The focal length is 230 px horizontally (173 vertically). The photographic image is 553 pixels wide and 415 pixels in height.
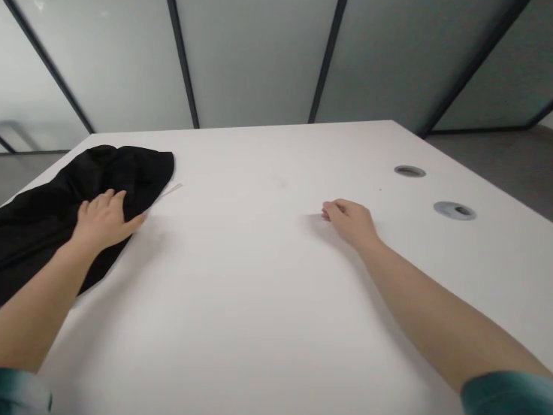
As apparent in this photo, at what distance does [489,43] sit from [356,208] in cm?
232.1

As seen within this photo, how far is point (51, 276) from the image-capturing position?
255mm

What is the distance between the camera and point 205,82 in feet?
5.389

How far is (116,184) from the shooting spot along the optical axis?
484 millimetres

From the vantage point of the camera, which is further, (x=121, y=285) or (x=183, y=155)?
(x=183, y=155)

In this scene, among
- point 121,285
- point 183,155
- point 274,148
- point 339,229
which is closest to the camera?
point 121,285

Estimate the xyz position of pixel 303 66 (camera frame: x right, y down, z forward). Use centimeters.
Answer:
(19.1, -135.9, 168.2)

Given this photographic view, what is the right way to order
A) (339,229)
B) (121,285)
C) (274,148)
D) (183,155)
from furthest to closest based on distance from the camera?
(274,148)
(183,155)
(339,229)
(121,285)

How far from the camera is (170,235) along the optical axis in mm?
442

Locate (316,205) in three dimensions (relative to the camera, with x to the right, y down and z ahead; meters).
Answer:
(0.086, -0.010, 0.589)

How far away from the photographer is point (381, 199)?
0.614 metres

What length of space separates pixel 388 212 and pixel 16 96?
2.838 m

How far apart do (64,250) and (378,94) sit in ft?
7.950

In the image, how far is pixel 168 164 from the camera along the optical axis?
63.7 cm

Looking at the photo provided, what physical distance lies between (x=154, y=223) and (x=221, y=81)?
1811 millimetres

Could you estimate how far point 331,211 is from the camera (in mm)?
477

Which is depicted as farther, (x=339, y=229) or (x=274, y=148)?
(x=274, y=148)

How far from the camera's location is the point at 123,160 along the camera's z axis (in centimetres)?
55.0

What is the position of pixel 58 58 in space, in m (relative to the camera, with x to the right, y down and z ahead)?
(-1.557, -1.450, 1.258)

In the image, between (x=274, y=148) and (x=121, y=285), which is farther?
(x=274, y=148)

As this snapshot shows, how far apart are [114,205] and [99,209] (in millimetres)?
26

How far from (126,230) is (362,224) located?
1.321 feet

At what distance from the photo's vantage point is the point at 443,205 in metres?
0.615
